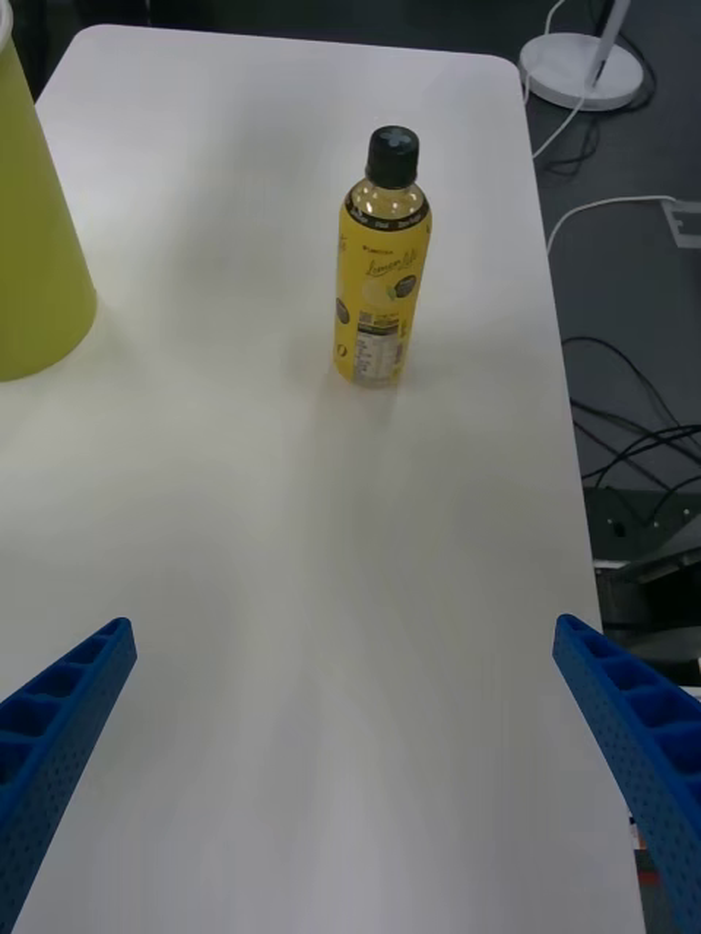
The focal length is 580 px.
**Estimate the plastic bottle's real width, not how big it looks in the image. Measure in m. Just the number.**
0.057

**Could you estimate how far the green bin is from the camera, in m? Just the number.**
0.412

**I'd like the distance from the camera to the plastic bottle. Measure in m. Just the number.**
0.362

